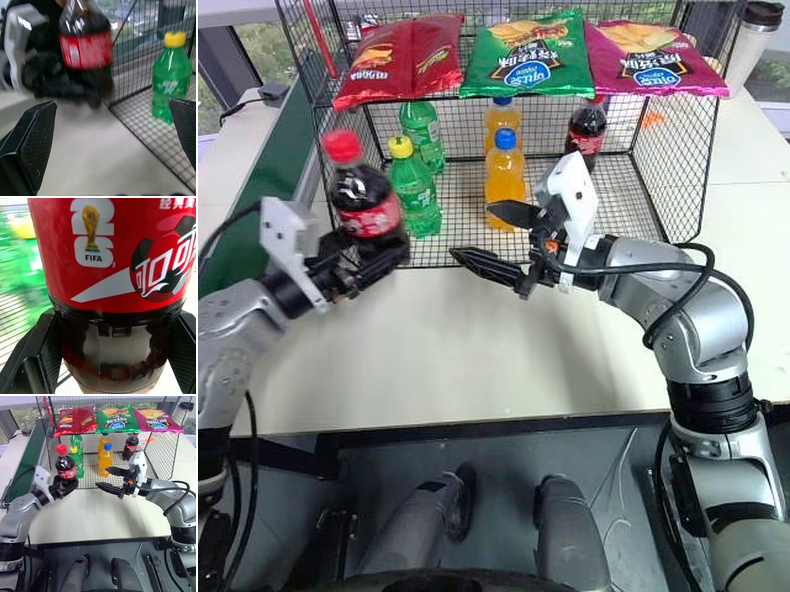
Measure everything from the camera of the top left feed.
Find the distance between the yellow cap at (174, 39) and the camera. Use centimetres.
The depth is 23.0 centimetres.

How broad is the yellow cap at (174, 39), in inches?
1.2 inches or so.

